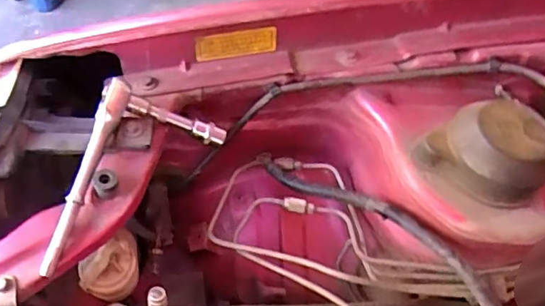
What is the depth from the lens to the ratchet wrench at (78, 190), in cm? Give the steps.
Opposite edges: (122, 78), (50, 277)
Real size across the view ≈ 17.5 cm
Apparent size = √((122 − 50)² + (277 − 78)²) = 212 px
Focal length ≈ 530 px
Depth = focal length × real size ÷ apparent size = 530 × 17.5 ÷ 212 = 43.8 cm
